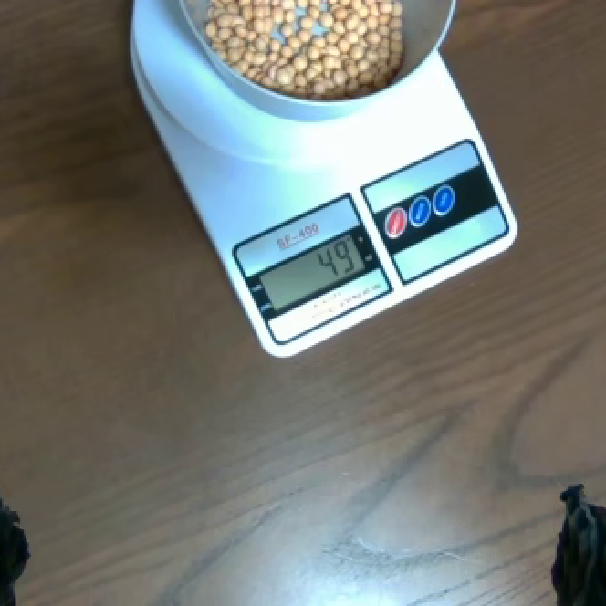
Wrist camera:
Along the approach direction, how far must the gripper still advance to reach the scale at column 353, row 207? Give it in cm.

23.0 centimeters from the fingertips.

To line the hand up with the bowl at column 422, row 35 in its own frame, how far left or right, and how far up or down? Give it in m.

In the end effector's frame, pointing the fingers straight at the bowl at column 422, row 35 calls for a shift of 0.057 meters right and 0.074 meters up.

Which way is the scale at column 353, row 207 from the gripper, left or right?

Right, as far as I can tell.

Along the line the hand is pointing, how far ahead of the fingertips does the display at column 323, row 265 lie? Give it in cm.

21.5 centimeters from the fingertips.

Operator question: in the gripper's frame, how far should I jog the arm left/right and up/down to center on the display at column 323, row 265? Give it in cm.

It's 1.4 centimeters right and 3.3 centimeters down in the gripper's frame.

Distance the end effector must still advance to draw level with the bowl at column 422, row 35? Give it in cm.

Roughly 22.5 centimeters.

